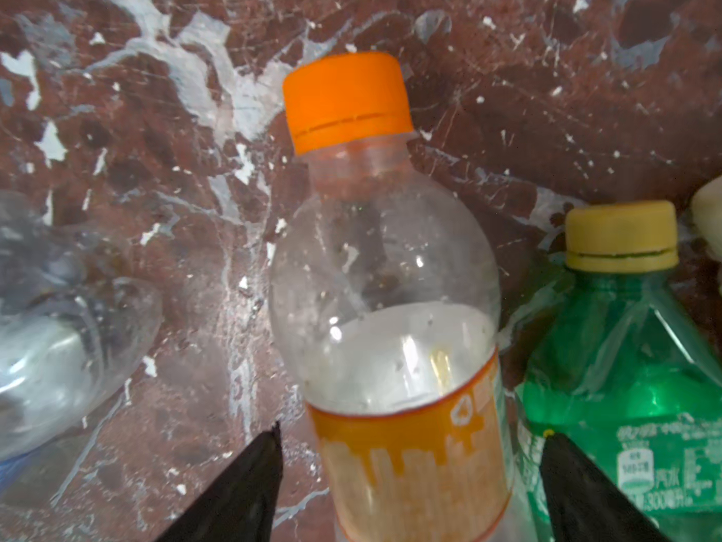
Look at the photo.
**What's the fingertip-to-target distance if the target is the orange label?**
around 0.013 m

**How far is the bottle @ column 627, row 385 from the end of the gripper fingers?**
around 0.068 m

